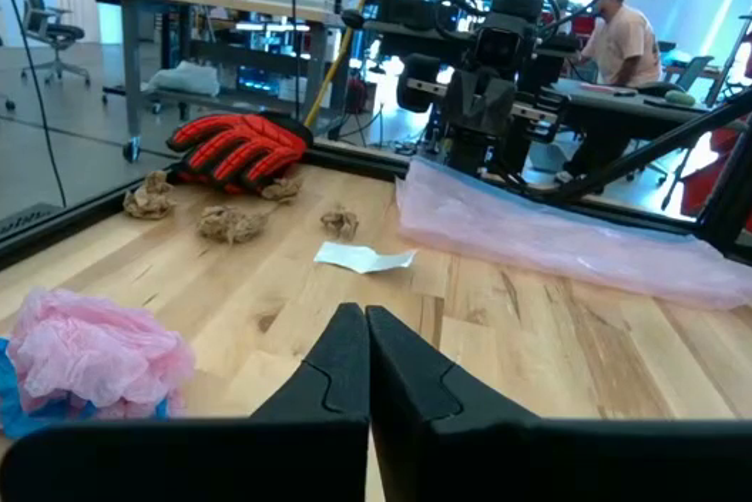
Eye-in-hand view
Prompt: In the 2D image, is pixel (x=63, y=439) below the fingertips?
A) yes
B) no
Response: A) yes

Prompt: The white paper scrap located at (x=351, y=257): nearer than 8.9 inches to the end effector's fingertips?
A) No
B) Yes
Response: A) No

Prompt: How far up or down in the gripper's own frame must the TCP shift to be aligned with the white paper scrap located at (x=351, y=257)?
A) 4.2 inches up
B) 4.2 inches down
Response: B) 4.2 inches down

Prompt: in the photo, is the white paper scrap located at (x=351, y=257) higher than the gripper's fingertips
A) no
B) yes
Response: B) yes

